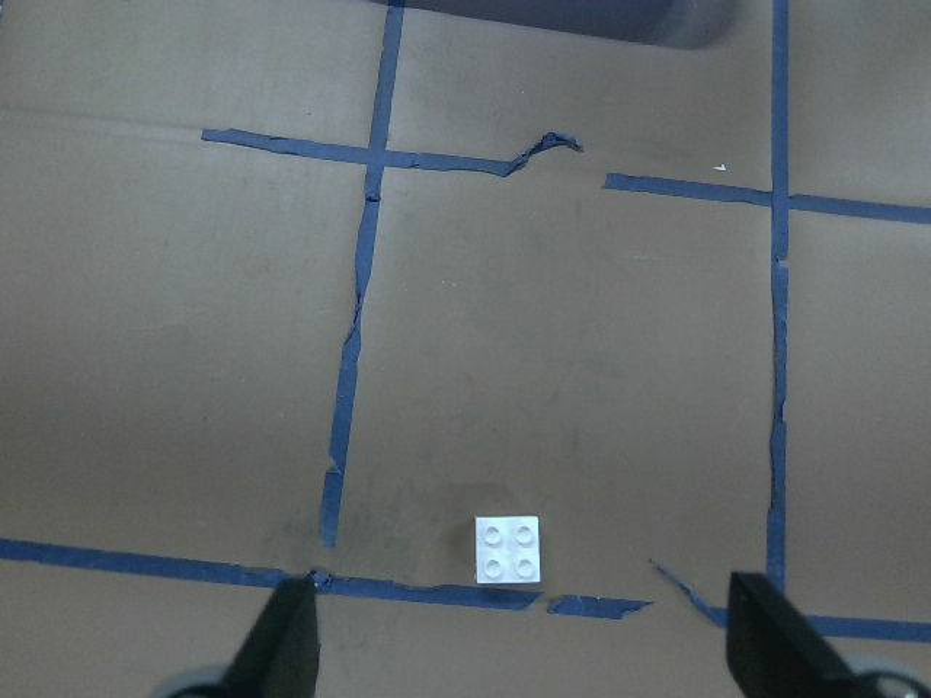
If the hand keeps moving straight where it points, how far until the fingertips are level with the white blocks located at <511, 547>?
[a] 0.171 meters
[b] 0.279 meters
a
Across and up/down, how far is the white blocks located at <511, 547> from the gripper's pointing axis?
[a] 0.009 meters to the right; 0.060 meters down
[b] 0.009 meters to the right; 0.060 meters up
a
